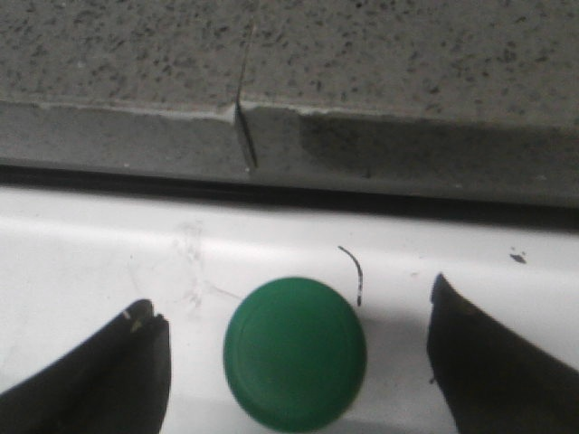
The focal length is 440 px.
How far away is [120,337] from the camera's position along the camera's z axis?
9.1 cm

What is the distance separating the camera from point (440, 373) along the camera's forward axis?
10.9cm

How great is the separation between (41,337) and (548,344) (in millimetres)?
216

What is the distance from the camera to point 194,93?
0.128m

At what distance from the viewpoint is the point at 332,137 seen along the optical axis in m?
0.134

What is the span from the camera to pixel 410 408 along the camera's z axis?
0.585ft

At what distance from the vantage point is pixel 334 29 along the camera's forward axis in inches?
5.26

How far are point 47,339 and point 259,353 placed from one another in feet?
0.418

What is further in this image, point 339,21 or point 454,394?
point 339,21

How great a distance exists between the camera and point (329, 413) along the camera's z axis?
0.111 m

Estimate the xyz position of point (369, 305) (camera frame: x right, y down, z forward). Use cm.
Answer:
(3.6, 4.3, 19.4)

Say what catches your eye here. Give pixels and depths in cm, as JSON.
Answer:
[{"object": "green cap", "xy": [296, 353], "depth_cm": 11.8}]

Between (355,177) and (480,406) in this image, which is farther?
(355,177)

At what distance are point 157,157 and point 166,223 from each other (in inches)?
2.65

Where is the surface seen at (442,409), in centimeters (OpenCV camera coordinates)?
(6.2, 8.0, 17.8)

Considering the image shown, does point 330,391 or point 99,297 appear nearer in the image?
point 330,391

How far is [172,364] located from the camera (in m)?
0.190

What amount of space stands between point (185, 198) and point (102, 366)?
14.1 centimetres
